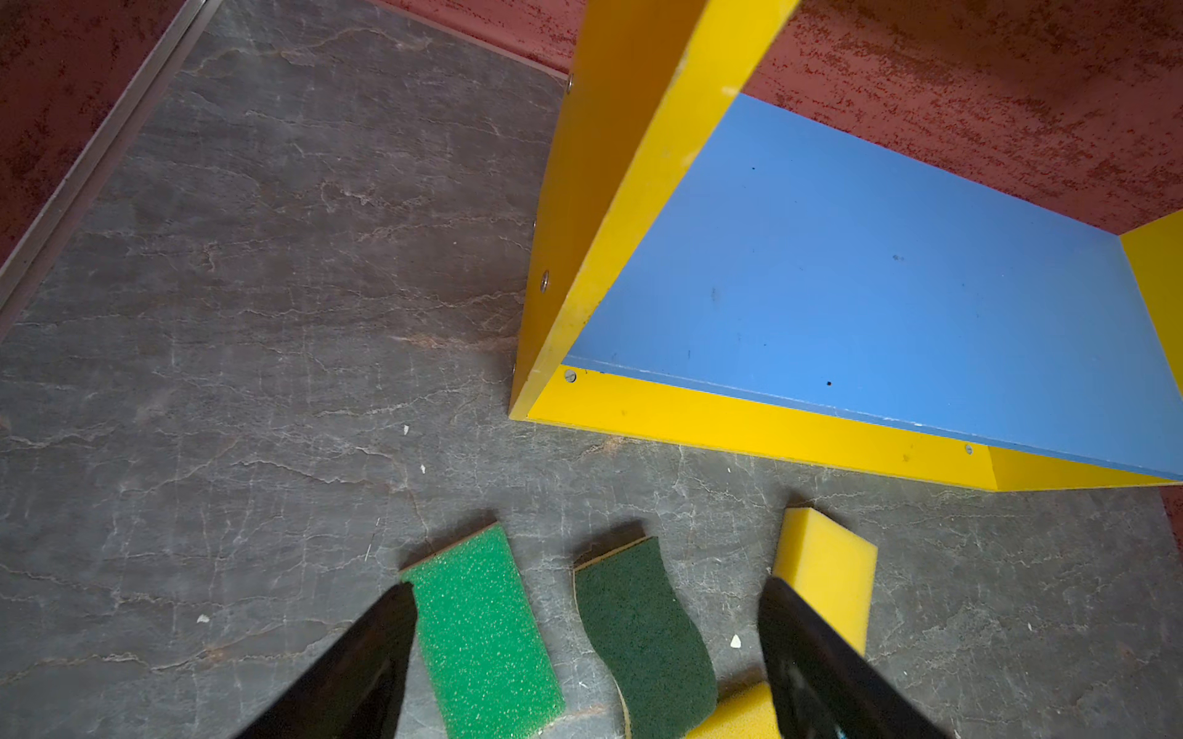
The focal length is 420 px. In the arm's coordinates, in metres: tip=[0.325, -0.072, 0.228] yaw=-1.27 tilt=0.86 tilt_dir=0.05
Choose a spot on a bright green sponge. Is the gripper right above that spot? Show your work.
Bright green sponge: at (479, 627)
Going straight down, the gripper lands at: (502, 555)
Gap right in the image ≈ -0.012 m
Gap up in the image ≈ -0.039 m
Image right, in the arm's axes = (cos(yaw), sin(yaw)) = (cos(-1.27), sin(-1.27)) = (0.296, -0.955)
Image up, in the arm's axes = (-sin(yaw), cos(yaw)) = (0.955, 0.296)
Move = gap right × image right + gap up × image up = -0.012 × (0.296, -0.955) + (-0.039) × (0.955, 0.296) = (-0.041, 0.000) m
Goal = tip + move = (0.325, -0.072) + (-0.041, 0.000) = (0.284, -0.072) m
Distance to move = √((-0.041)² + 0.000²) = 0.041 m
Lined up (within 0.02 m)? 0.041 ≥ 0.02, so no
